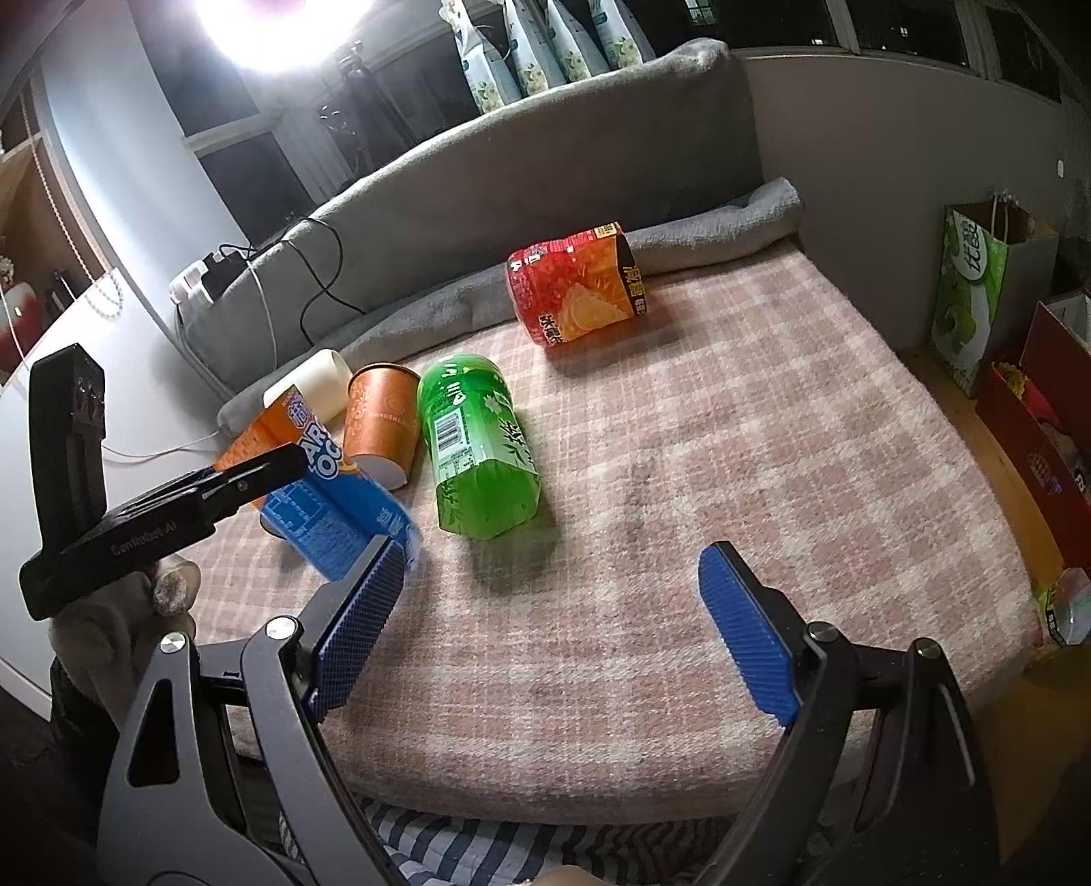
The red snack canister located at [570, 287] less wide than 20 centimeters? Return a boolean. True
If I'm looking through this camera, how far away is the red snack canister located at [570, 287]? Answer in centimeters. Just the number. 28.7
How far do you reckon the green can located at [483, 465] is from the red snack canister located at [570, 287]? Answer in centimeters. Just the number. 15.3
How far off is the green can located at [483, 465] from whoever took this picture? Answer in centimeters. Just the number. 20.1
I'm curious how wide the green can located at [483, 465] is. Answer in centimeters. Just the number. 5.2
